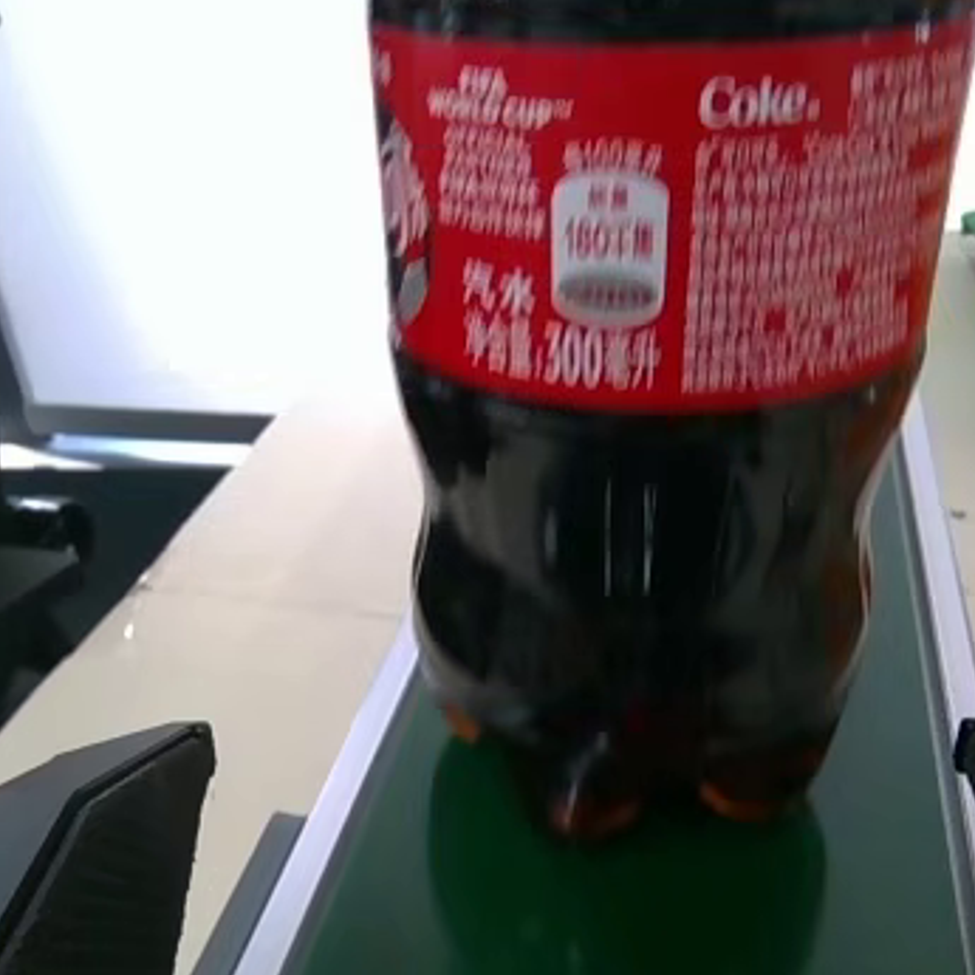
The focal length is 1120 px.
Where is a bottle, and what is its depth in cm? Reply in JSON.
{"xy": [665, 176], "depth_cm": 10.3}
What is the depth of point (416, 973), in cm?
13.4
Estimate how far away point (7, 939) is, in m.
0.065
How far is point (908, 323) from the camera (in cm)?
12.1
